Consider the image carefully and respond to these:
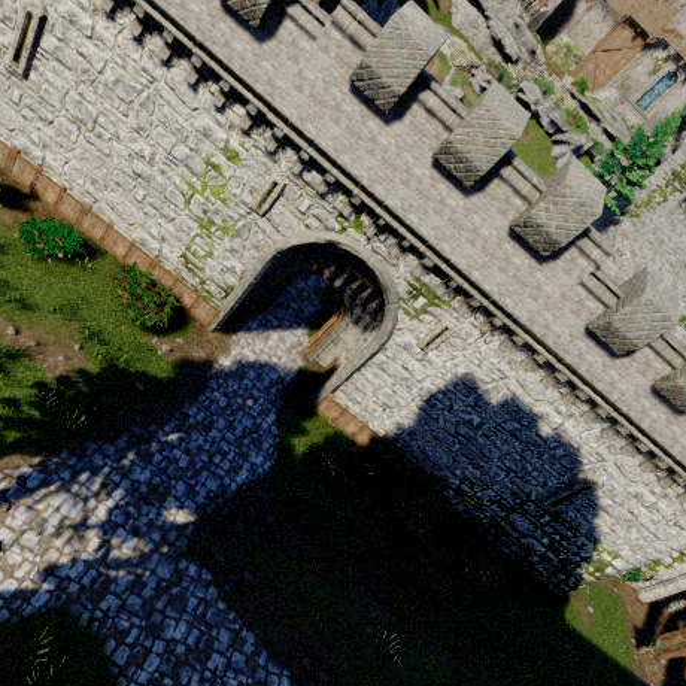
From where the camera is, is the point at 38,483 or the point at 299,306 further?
the point at 299,306

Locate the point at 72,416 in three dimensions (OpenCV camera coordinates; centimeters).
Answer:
(-743, 197, 1310)

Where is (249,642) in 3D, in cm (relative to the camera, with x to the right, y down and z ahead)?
(-232, 730, 1229)

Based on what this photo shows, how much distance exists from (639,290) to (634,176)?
22.9 meters

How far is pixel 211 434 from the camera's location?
617 inches

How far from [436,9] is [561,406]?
39412 mm

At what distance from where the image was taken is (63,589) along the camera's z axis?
1082cm

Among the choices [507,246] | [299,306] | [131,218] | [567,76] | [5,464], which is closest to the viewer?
[5,464]

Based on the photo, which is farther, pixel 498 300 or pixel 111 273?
pixel 111 273

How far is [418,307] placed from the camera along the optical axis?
1619 cm

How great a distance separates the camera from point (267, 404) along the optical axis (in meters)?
18.0

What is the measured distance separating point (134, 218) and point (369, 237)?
8.47 meters

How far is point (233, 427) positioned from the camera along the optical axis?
16.4 m

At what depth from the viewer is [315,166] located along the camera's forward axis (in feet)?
46.9

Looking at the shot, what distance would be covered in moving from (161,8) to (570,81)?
156 feet

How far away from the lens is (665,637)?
77.1 feet

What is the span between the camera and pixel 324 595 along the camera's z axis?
14358 millimetres

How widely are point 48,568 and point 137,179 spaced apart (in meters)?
11.7

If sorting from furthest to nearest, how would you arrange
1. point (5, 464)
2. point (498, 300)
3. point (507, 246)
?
1. point (498, 300)
2. point (507, 246)
3. point (5, 464)

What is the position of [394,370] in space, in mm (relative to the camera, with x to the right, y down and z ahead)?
(1875, 948, 17795)

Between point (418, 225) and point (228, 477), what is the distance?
382 inches

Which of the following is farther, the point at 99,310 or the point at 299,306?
the point at 299,306

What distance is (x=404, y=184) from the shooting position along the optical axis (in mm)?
13554
